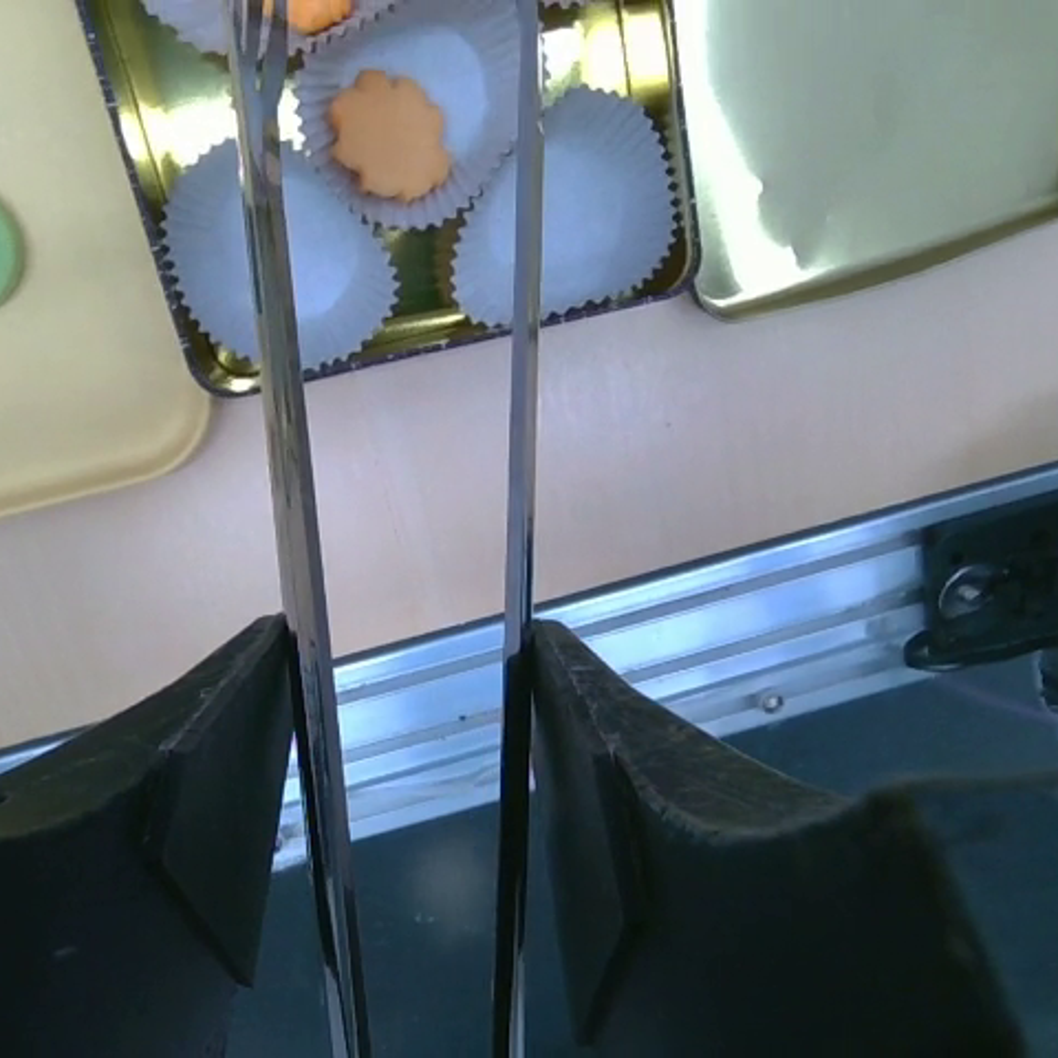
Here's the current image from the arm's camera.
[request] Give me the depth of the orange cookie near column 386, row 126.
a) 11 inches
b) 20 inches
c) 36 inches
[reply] a
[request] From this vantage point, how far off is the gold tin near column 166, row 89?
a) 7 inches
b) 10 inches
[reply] b
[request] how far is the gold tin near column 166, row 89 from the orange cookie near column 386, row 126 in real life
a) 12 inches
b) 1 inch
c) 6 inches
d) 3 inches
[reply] d
